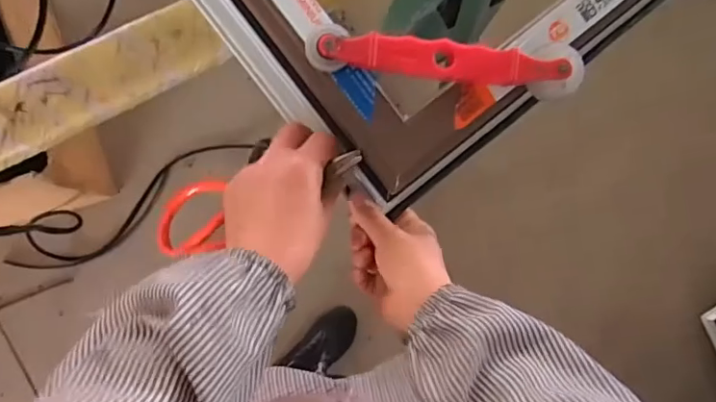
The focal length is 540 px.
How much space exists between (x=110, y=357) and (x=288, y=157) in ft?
0.55

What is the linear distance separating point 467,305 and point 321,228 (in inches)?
4.54

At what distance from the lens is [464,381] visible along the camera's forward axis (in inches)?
13.71

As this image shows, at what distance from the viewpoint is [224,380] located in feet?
1.01

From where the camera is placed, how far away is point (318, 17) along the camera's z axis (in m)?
0.38

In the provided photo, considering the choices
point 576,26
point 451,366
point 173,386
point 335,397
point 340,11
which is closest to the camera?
point 173,386

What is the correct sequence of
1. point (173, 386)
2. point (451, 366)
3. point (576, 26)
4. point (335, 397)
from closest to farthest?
point (173, 386) → point (451, 366) → point (576, 26) → point (335, 397)

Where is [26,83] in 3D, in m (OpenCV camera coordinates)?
(-0.262, -0.093, 0.427)

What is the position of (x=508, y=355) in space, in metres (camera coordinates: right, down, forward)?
(0.098, 0.101, 0.351)

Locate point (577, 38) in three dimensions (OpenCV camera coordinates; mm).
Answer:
(170, -125, 416)

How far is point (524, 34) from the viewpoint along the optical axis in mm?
407

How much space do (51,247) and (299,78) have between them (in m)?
1.05

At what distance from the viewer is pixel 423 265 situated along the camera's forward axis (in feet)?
1.30

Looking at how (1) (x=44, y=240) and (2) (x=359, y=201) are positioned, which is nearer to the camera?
(2) (x=359, y=201)

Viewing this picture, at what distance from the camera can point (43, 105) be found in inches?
16.85

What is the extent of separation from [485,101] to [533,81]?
36 mm

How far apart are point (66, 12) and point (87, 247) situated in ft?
1.85

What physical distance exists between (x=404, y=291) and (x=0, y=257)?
1166 mm

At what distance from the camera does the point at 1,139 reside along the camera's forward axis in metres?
0.42

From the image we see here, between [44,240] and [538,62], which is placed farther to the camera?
[44,240]

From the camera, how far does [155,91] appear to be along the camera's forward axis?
446 millimetres

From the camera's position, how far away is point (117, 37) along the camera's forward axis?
437 mm

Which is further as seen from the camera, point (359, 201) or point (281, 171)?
point (359, 201)
